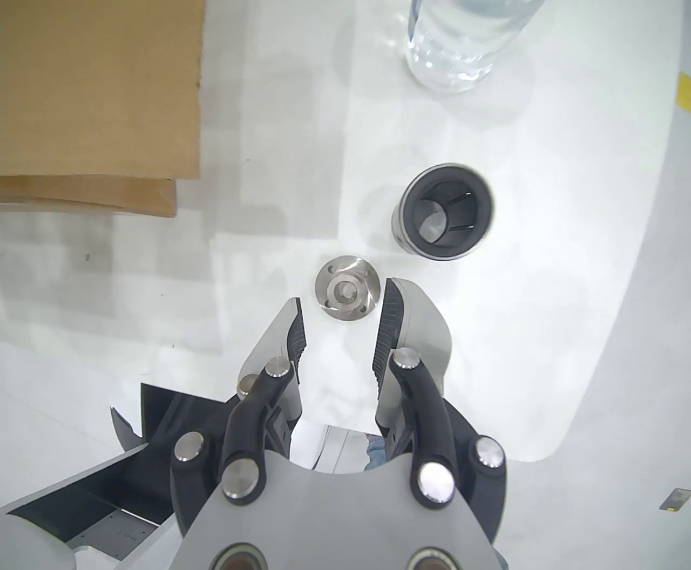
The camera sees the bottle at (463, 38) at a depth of 12.2 centimeters.
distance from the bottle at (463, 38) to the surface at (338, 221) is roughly 13.9 centimeters
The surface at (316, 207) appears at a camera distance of 22.1 centimeters.
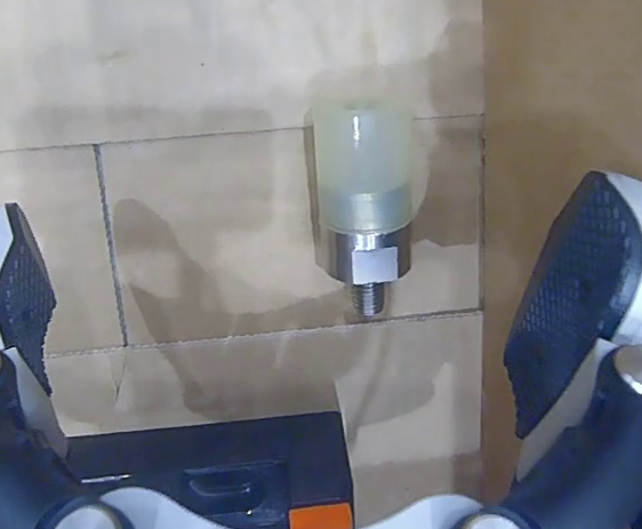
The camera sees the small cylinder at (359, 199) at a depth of 15.7 centimeters.
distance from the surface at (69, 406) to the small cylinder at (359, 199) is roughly 11.6 centimeters
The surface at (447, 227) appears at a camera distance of 18.9 centimeters.
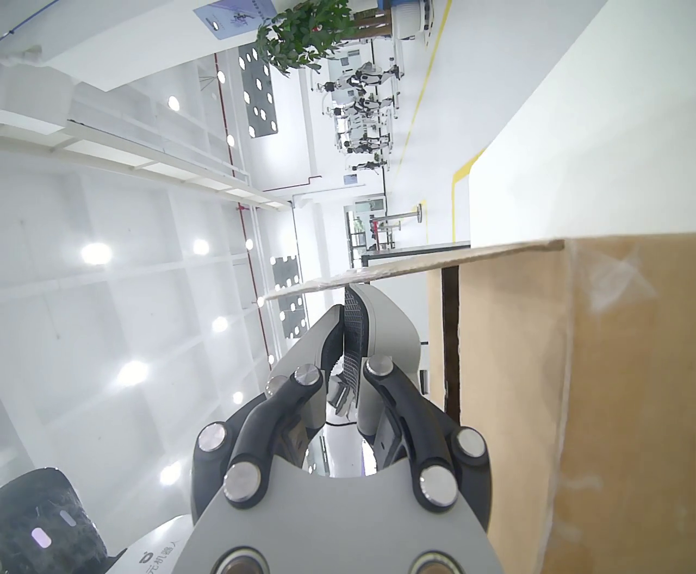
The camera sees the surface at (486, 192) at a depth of 54.0 centimeters.
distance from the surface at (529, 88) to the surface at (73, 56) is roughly 434.7 centimeters
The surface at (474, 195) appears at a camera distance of 61.0 centimeters.
